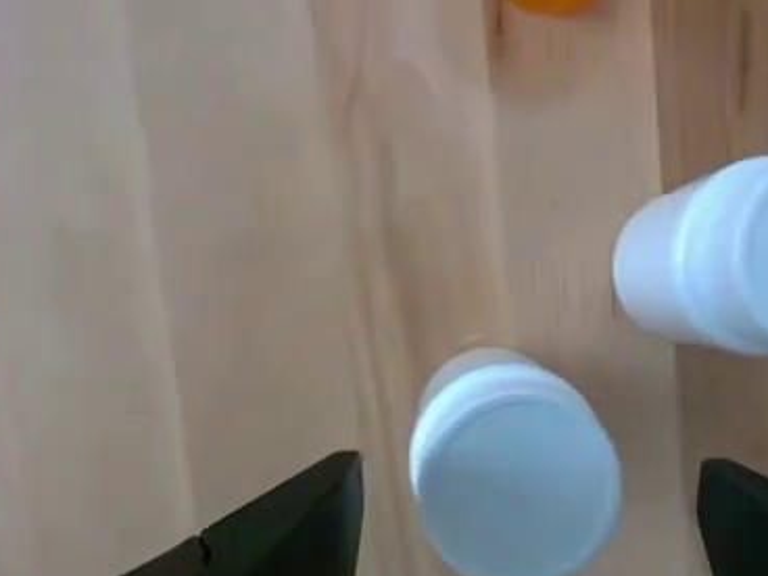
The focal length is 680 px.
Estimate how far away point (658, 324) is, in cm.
16.5
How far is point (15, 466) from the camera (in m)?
0.18
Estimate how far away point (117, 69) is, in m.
0.17
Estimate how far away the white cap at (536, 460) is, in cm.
11.3
